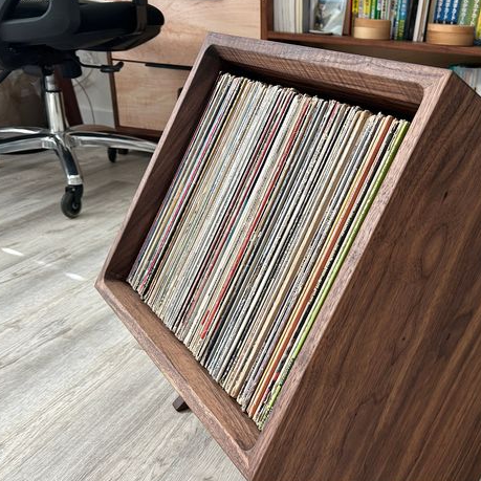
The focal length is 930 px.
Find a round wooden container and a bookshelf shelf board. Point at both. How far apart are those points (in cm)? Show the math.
Round wooden container: pixel (450, 35), depth: about 228.4 cm
Bookshelf shelf board: pixel (424, 49), depth: about 230.6 cm
Gap across the image: about 6.8 cm
Depth gap = 230.6 - 228.4 = 2.2 cm
Total distance = sqrt(gap across the image^2 + depth gap^2) = sqrt(6.8^2 + 2.2^2) = 7.1 cm
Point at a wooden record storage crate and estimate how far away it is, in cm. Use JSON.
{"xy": [394, 290], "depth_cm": 104.0}
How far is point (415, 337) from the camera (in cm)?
108.1
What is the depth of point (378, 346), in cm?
105.8
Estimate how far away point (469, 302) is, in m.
1.098
